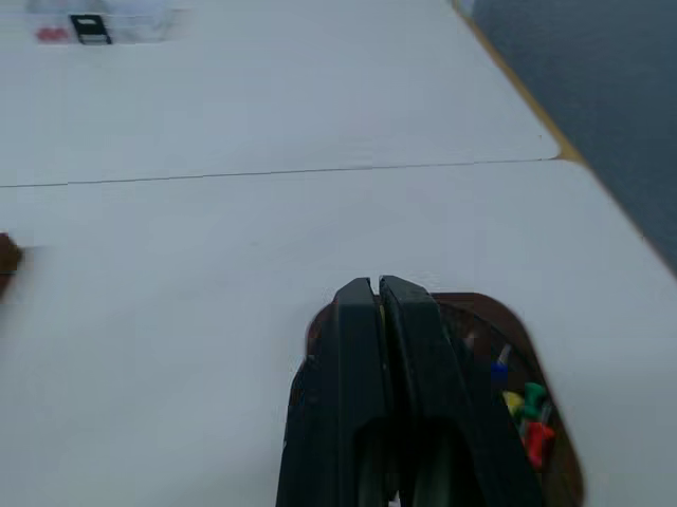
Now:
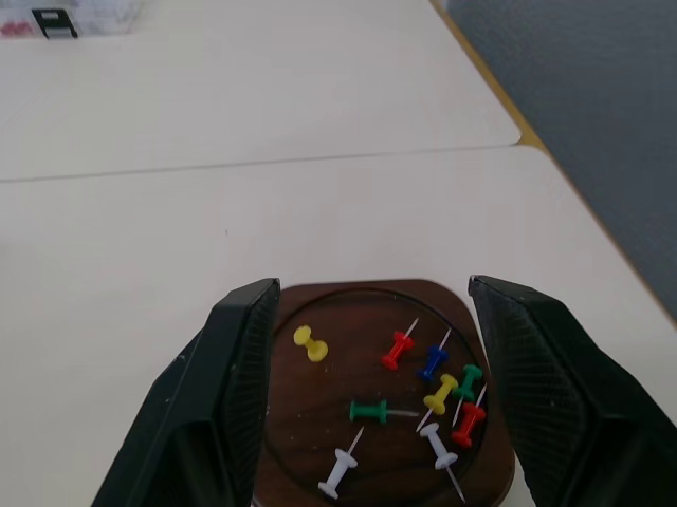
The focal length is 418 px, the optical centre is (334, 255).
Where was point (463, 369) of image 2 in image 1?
[525, 386]
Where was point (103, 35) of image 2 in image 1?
[137, 41]
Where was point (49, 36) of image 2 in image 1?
[84, 42]
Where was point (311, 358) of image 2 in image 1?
hidden
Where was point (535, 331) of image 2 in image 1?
on the gripper
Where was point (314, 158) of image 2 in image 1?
[354, 167]
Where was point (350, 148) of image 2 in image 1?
[390, 158]
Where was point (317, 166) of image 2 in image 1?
[358, 175]
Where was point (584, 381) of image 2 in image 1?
on the gripper
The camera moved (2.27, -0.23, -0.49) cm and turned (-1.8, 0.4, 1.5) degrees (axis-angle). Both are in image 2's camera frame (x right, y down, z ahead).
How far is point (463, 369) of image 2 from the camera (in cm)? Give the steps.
Match in image 1: (525, 386)
Lens distortion: small
With the camera's turn undone = (525, 386) rotated by (1.8, -0.4, -1.5) degrees = (523, 366)
Parallax in x = 523 - 463 = 60 px
Pixels from centre = 523 - 334 = 189 px
Depth = (focal length * move right - pixels from centre * move ahead) / parallax = (418 * 2.27 - 189 * (-0.49)) / 60 = (948.86 - (-92.61)) / 60 = 1041.47 / 60 = 17.4 cm
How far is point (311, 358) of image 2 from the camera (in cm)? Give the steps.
Match in image 1: hidden, so can't triangulate
Depth by eye: about 17.8 cm
